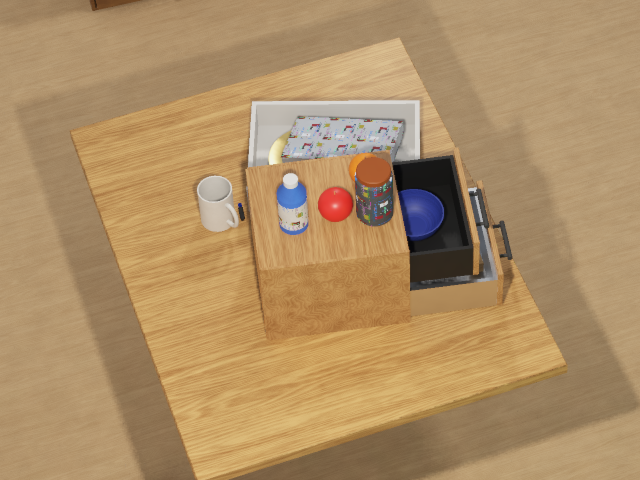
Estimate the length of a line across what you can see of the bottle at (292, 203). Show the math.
Actual size ≈ 5.7 cm
Endpoints: (278, 205), (306, 203)
Size in the image = √((306 - 278)² + (205 - 203)²) = 28 px
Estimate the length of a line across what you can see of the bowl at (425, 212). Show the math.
Actual size ≈ 9.1 cm
Endpoints: (403, 217), (443, 209)
Size in the image = √((443 - 403)² + (217 - 209)²) = 41 px
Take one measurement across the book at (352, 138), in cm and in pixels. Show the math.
Actual size ≈ 25.2 cm
Endpoints: (288, 139), (401, 138)
Size in the image = √((401 - 288)² + (139 - 138)²) = 113 px
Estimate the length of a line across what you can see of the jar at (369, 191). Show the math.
Actual size ≈ 7.5 cm
Endpoints: (355, 192), (392, 191)
Size in the image = √((392 - 355)² + (192 - 191)²) = 37 px
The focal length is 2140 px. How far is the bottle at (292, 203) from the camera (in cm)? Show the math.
Distance from the camera = focal length × actual size / size in the image = 2140 × 5.7 / 28 = 435.6 cm
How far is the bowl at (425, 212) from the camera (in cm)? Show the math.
Distance from the camera = focal length × actual size / size in the image = 2140 × 9.1 / 41 = 475.0 cm
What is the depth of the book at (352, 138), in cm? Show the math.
Distance from the camera = focal length × actual size / size in the image = 2140 × 25.2 / 113 = 477.2 cm
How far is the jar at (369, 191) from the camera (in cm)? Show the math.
Distance from the camera = focal length × actual size / size in the image = 2140 × 7.5 / 37 = 433.8 cm
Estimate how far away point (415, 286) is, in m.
4.591
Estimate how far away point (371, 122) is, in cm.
480.0
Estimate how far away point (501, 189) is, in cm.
574.4
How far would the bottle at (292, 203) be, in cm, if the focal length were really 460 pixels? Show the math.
Distance from the camera = focal length × actual size / size in the image = 460 × 5.7 / 28 = 93.6 cm
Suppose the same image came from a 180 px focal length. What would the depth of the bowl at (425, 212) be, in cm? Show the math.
Distance from the camera = focal length × actual size / size in the image = 180 × 9.1 / 41 = 40.0 cm
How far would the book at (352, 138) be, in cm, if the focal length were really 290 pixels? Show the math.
Distance from the camera = focal length × actual size / size in the image = 290 × 25.2 / 113 = 64.7 cm
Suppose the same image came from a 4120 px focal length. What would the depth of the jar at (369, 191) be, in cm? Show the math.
Distance from the camera = focal length × actual size / size in the image = 4120 × 7.5 / 37 = 835.1 cm
